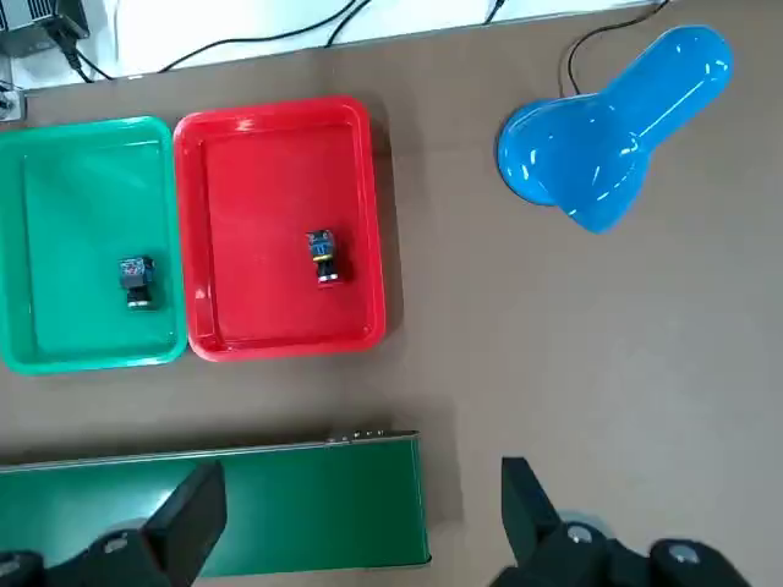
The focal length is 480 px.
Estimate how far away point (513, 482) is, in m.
0.123
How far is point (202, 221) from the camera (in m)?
0.645
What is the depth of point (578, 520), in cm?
62.3
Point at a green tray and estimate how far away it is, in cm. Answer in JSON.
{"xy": [88, 201], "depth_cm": 66.3}
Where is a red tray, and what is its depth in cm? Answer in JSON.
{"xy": [270, 174], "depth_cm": 64.9}
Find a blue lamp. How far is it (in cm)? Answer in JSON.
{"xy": [575, 153], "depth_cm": 32.8}
